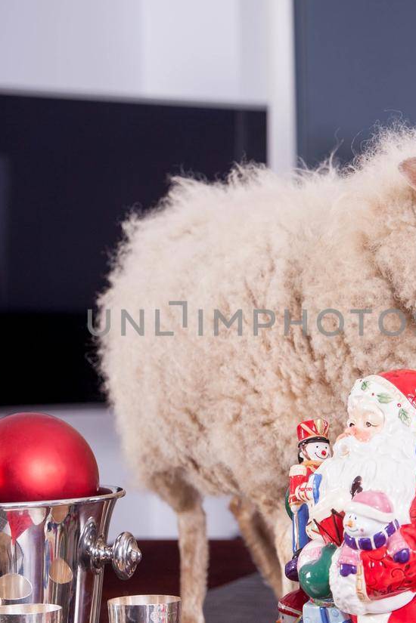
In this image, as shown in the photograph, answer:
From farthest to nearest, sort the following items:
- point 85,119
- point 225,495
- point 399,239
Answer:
point 85,119
point 225,495
point 399,239

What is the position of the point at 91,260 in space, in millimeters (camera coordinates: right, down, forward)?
(-313, -136, 3074)

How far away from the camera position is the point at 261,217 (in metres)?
1.11

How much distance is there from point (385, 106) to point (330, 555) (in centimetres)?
287

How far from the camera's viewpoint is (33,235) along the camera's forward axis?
3.01 meters

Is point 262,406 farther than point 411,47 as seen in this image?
No

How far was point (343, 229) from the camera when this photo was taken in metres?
1.04

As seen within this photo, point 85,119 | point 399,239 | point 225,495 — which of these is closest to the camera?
point 399,239

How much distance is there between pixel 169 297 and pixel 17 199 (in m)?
1.95

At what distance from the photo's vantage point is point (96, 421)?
3.33 m

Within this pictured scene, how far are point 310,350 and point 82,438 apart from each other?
255 mm

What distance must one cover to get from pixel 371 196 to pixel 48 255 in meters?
2.07

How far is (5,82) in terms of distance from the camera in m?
3.19

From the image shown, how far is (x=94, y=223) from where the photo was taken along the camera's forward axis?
308 cm

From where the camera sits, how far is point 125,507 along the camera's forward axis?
329 cm

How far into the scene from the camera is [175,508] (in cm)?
124

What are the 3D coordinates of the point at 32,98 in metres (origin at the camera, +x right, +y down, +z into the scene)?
(-0.45, -0.55, 2.97)

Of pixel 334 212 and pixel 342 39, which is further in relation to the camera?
pixel 342 39

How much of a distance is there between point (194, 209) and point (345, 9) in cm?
237

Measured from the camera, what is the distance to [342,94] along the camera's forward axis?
135 inches

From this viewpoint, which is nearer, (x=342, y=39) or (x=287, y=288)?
(x=287, y=288)

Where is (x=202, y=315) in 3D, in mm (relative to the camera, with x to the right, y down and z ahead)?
(-5, 4, 1076)

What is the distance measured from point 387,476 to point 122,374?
57 cm
